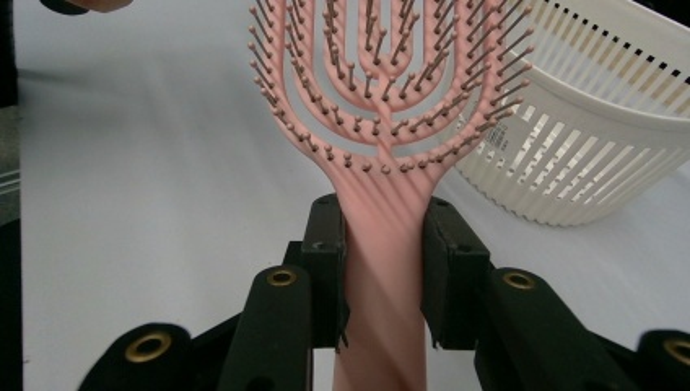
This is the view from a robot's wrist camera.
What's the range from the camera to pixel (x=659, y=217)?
Approx. 24.3 cm.
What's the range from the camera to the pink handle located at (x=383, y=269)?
Approx. 8.5 cm.
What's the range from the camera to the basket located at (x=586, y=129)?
Approx. 16.8 cm.
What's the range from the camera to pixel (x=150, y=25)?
Approx. 37.3 cm.
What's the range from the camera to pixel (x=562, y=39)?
Approx. 25.4 cm.
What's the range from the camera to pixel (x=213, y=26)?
Approx. 37.3 cm.
